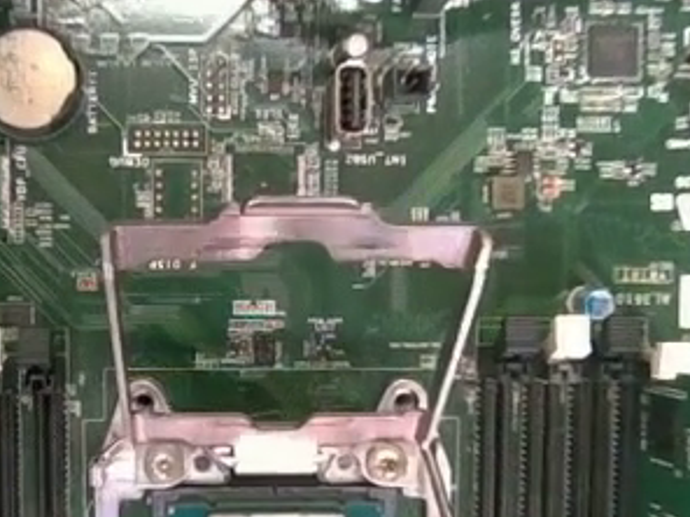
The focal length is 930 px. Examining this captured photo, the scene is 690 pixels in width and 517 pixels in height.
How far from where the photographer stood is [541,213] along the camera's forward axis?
20.6 centimetres

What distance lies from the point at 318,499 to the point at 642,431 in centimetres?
7.0

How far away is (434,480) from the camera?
0.637 ft

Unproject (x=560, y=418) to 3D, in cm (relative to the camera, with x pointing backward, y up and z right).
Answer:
(-20.0, -3.4, 4.6)

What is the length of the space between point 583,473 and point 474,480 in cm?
2.3

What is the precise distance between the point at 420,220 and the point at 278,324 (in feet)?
0.124

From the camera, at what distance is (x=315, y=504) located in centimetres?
19.2

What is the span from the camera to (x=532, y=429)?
20.0 centimetres

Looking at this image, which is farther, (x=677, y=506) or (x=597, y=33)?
(x=597, y=33)

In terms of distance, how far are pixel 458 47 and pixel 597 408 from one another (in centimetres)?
8.2

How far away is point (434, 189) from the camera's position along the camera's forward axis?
0.203 m

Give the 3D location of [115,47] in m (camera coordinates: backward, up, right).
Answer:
(-0.195, 0.044, -0.048)

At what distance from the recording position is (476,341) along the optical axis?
7.96 inches

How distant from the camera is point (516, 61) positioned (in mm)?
207

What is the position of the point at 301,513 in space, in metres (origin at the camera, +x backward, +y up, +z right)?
(-0.189, -0.053, -0.009)

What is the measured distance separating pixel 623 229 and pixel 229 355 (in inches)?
3.52

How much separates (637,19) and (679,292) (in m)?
0.059

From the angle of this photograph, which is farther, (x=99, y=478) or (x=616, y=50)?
(x=616, y=50)

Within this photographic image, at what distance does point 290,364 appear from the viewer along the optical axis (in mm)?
197

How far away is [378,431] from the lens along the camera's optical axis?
0.194m
